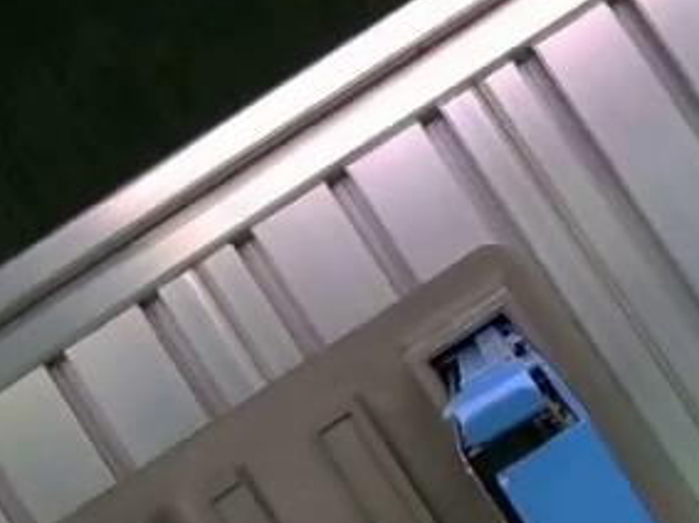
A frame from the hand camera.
Query: What's the distance from my viewpoint to pixel (579, 171) in mm? No need to be exact. Don't use digits.
Result: three hundred forty millimetres
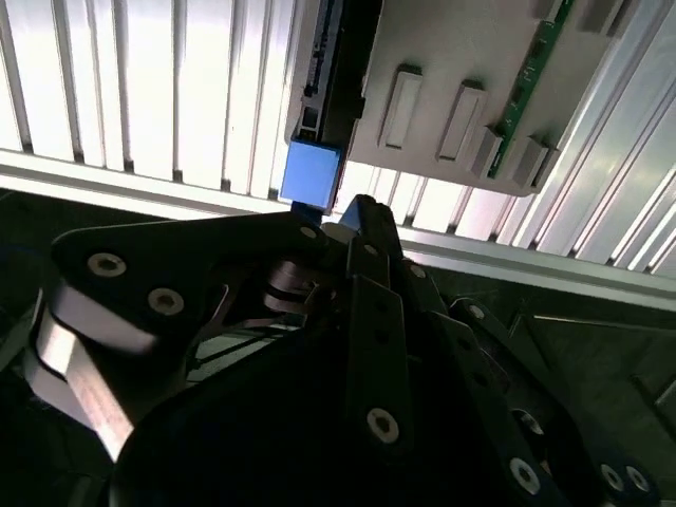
Query: What's the distance from my viewpoint to pixel (23, 221) in mm? No need to be exact. Don't use digits.
Result: one thousand three hundred fourteen millimetres
